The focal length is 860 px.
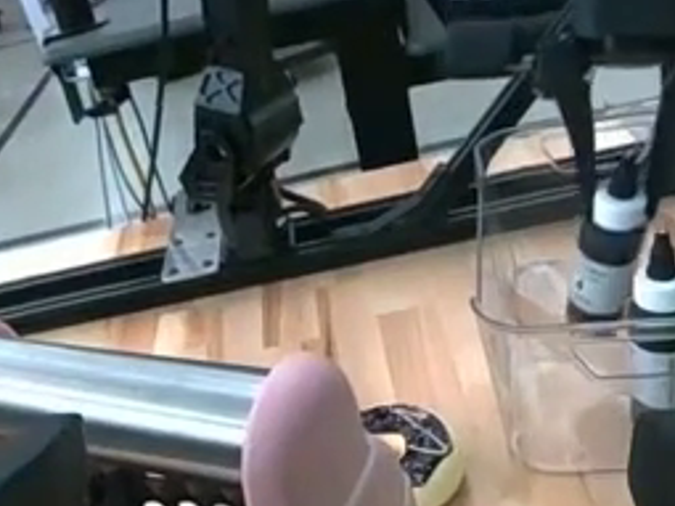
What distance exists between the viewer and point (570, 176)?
717mm

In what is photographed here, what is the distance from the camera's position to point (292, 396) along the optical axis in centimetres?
17.2

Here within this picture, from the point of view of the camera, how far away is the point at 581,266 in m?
0.48

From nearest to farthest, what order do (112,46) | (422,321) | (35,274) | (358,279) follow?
(422,321)
(358,279)
(35,274)
(112,46)

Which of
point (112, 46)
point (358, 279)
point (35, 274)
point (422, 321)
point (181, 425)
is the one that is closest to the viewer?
point (181, 425)

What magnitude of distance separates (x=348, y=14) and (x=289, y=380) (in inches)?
35.56

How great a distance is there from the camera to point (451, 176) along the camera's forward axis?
716mm

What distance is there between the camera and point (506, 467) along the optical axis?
48.7 centimetres

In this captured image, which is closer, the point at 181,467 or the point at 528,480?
the point at 181,467

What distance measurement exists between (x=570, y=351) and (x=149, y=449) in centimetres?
30.2

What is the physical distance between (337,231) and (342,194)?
0.11 meters

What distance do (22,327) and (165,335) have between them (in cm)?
14.2

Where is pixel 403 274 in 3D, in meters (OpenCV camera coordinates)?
(0.052, 0.018, 0.695)

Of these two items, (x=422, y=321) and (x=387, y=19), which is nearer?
(x=422, y=321)

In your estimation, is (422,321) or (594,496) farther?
(422,321)

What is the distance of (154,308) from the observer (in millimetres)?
726

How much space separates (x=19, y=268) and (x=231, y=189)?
288mm

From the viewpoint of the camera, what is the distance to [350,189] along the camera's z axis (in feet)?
2.77

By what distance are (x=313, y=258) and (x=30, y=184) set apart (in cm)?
320.4

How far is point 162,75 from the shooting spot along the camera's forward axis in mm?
1015

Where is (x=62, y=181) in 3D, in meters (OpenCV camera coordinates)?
(-1.170, -0.302, 3.585)

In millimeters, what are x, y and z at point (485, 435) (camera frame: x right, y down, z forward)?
(88, 110, 515)

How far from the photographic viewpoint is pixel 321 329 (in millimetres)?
648
